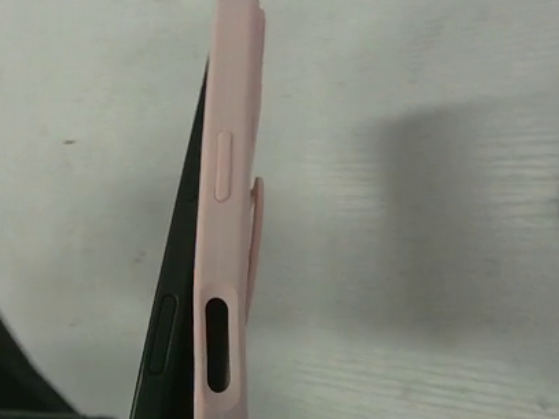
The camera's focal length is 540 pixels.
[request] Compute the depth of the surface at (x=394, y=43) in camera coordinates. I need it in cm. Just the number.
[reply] 23.3
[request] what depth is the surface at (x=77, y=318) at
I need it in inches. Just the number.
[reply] 14.6
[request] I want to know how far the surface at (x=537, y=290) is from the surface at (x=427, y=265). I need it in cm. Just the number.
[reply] 4.2
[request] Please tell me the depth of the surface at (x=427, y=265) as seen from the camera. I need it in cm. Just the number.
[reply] 24.1
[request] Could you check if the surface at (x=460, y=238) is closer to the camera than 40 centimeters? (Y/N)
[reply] Y
